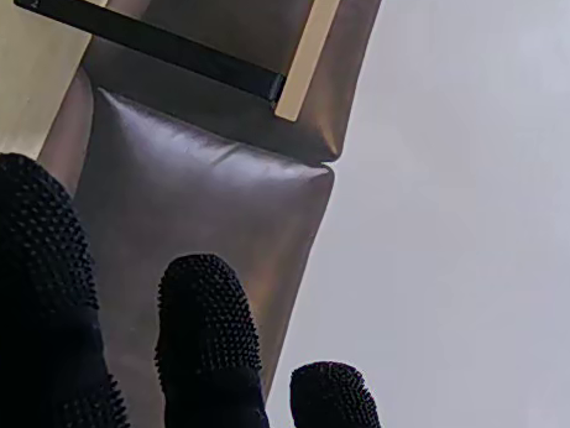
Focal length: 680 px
The estimated depth of the spot at (257, 24) from the camera is 0.603 metres.
From the spot at (103, 303) to the spot at (304, 334) it is 0.155 metres.
The spot at (464, 131) lies at a distance from the spot at (257, 24) of about 0.199 metres.
Of the spot at (257, 45) and the spot at (395, 403), the one in front from the camera's view is the spot at (395, 403).
The distance between the lens and the spot at (304, 334) is 0.518 metres.
